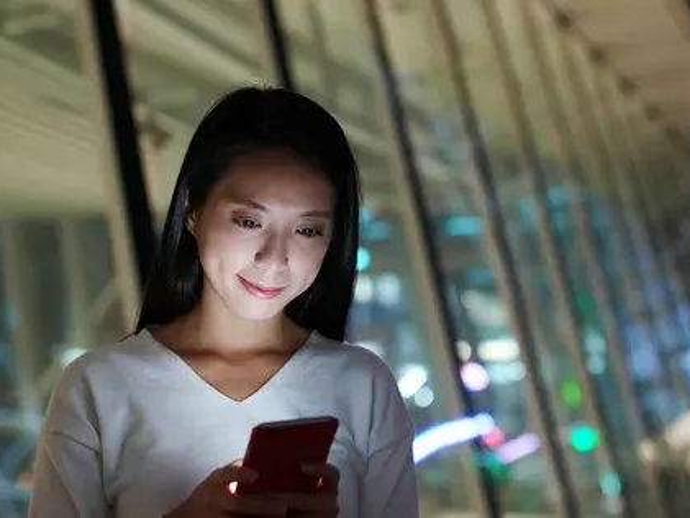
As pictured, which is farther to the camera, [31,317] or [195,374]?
[31,317]

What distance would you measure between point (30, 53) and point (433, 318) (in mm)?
2107

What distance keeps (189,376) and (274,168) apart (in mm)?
270

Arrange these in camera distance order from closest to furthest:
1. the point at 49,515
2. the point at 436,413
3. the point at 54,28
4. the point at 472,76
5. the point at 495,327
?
1. the point at 49,515
2. the point at 54,28
3. the point at 436,413
4. the point at 495,327
5. the point at 472,76

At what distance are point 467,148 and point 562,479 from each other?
1.46 m

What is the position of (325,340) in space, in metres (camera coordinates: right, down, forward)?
(-0.03, 0.10, 1.83)

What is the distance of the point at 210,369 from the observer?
5.64ft

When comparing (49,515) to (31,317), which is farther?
(31,317)

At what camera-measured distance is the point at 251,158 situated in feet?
5.56

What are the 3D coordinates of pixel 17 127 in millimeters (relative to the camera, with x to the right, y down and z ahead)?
(-737, -297, 3183)

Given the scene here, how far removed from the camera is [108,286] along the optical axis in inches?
123

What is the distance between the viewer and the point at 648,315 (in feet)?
32.5

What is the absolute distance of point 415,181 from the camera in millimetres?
5084

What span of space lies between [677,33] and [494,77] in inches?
108

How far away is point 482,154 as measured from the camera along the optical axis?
6.23 m

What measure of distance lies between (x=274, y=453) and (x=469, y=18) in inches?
230

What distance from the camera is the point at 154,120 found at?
11.7 ft

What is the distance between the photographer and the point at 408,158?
508 cm

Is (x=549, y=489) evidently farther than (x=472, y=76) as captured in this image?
No

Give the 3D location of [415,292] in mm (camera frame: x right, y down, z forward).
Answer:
(248, 118, 4975)

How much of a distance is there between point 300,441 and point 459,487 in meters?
3.31

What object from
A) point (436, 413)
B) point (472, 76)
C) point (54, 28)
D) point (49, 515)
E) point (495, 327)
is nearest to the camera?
point (49, 515)

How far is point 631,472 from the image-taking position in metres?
7.45
